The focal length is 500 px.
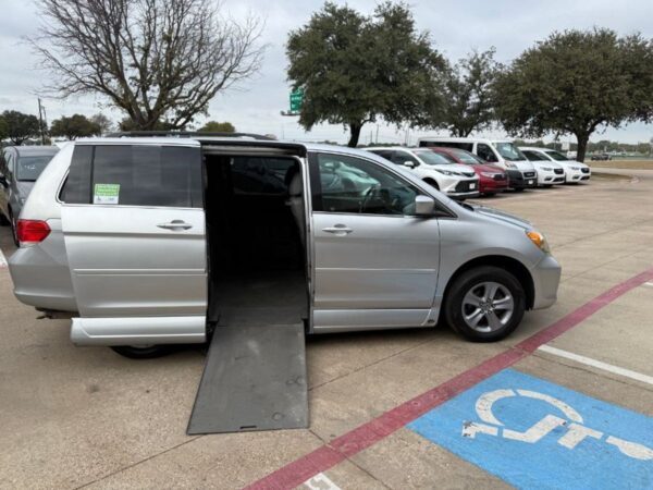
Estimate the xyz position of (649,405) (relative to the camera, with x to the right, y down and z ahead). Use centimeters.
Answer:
(216, 107, 332)

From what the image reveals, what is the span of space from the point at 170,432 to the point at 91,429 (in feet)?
1.63

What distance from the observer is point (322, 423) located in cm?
312

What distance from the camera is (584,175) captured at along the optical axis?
23203 millimetres

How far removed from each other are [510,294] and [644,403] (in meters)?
1.26

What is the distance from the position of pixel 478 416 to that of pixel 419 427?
1.36ft

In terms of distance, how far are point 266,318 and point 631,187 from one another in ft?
74.6

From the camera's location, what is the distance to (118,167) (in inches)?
145

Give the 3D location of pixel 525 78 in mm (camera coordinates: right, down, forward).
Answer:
(11018, -9207, 27500)

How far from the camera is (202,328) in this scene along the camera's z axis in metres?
3.77

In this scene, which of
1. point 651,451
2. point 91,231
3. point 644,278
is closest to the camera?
point 651,451

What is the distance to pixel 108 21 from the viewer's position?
15.3 metres

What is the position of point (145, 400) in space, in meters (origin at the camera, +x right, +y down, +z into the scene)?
(-1.25, 1.07, 3.42)

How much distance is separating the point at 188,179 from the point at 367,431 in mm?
2208

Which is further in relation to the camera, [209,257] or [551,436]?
[209,257]

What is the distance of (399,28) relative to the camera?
27.4 metres

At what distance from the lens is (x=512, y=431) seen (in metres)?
3.02

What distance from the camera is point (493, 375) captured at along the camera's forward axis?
3.74 metres

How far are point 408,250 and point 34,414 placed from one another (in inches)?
114

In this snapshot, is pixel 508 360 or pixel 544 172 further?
pixel 544 172

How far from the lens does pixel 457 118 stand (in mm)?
35562

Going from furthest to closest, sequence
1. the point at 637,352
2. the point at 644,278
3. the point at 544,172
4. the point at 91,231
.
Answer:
the point at 544,172 > the point at 644,278 > the point at 637,352 > the point at 91,231

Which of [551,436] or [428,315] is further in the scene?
[428,315]
